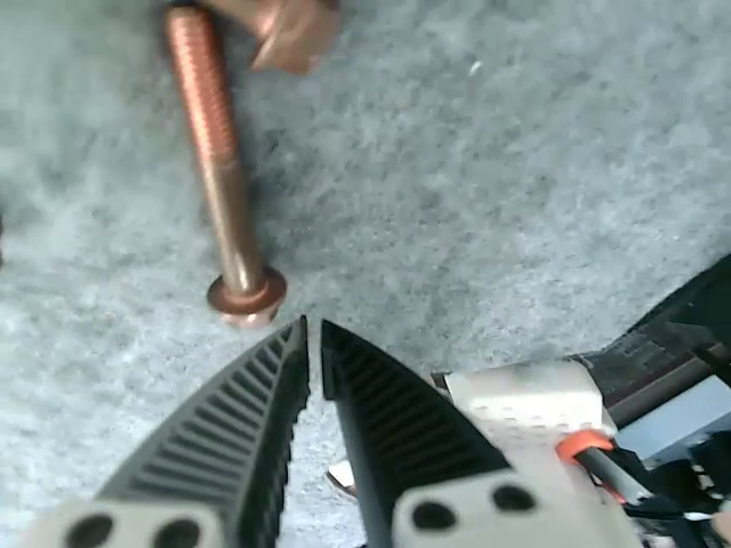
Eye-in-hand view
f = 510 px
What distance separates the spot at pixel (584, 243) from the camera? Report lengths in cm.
15.7 cm
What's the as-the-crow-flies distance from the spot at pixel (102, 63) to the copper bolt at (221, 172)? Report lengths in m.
0.030 m
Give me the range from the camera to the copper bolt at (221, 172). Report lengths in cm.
11.3 cm
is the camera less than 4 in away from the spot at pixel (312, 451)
No
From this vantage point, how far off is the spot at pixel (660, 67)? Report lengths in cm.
11.8 cm
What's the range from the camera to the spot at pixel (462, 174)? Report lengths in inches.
5.1 in
